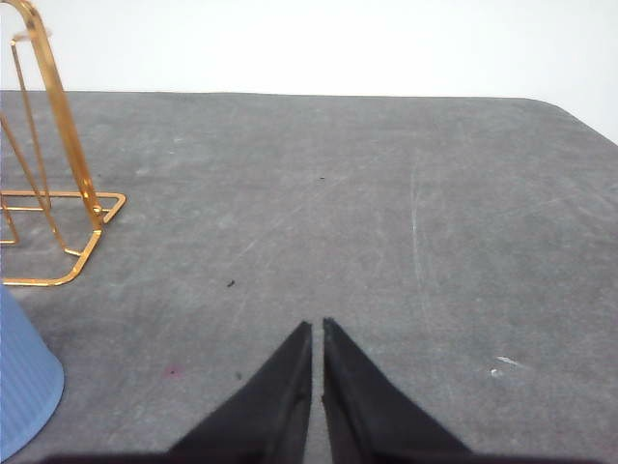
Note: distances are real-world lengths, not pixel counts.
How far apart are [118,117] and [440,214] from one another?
442 mm

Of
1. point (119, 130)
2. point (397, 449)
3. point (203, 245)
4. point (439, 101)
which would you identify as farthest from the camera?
point (439, 101)

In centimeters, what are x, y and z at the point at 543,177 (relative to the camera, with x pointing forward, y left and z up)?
(47.3, -24.3, 5.8)

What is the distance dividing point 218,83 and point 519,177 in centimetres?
45.9

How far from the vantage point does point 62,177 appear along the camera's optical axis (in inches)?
17.36

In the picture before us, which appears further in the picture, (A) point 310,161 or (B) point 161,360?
(A) point 310,161

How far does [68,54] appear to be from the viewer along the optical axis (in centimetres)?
65.6

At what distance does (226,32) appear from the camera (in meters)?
0.641

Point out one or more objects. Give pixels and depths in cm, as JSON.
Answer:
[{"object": "rack", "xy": [58, 174], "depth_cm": 44.5}]

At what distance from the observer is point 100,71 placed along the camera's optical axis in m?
0.670

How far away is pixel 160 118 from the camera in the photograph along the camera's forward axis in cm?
59.0

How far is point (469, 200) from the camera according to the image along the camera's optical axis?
42.5cm

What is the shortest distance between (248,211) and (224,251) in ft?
0.209

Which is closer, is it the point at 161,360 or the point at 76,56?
the point at 161,360

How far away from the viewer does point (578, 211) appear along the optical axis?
414 millimetres

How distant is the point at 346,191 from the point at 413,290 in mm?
151

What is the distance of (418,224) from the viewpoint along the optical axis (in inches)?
15.21

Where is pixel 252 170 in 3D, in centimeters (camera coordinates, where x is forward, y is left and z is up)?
(46.7, 6.9, 6.4)
